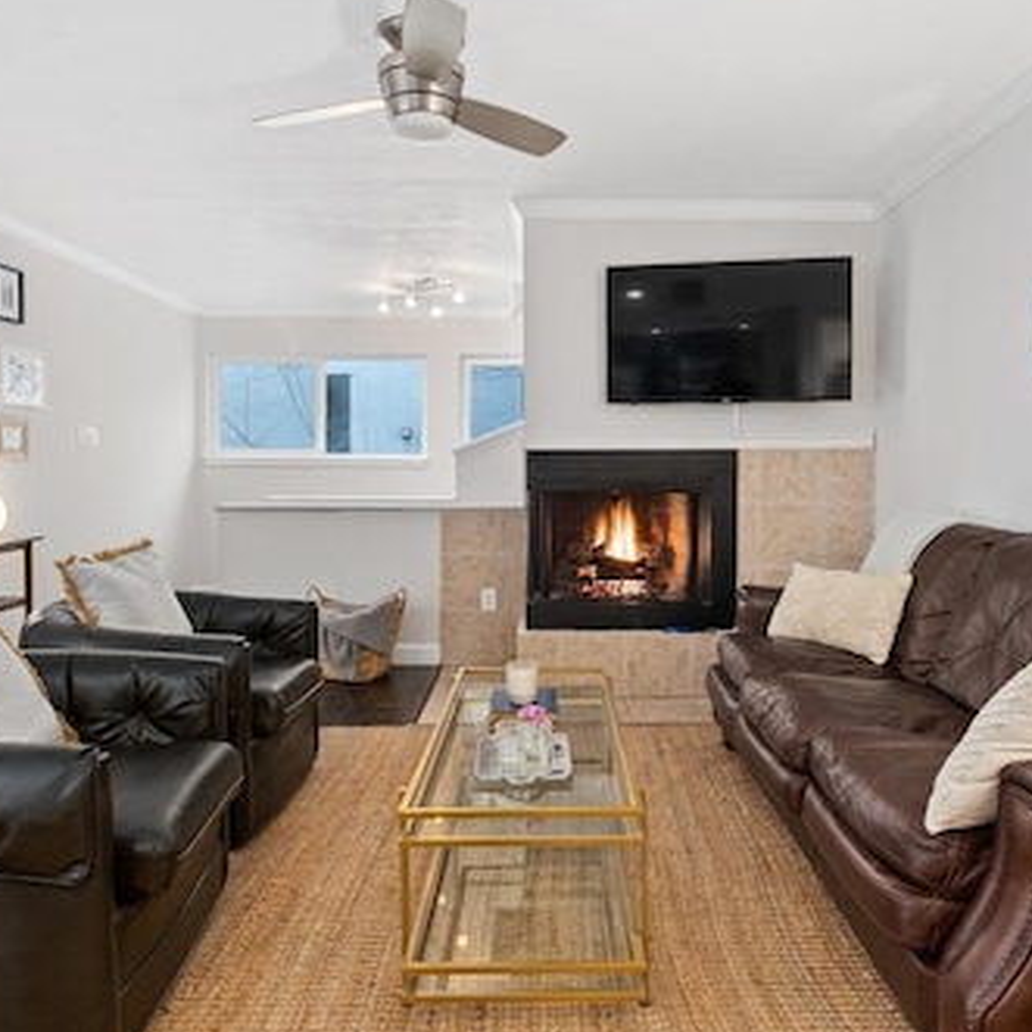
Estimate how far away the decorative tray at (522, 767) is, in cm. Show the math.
Endpoints: (475, 762), (572, 759)
Actual size ≈ 25.3 cm
Size in the image = √((572 − 475)² + (762 − 759)²) = 97 px
Focal length ≈ 900 px
Depth = focal length × actual size / size in the image = 900 × 25.3 / 97 = 234.7 cm
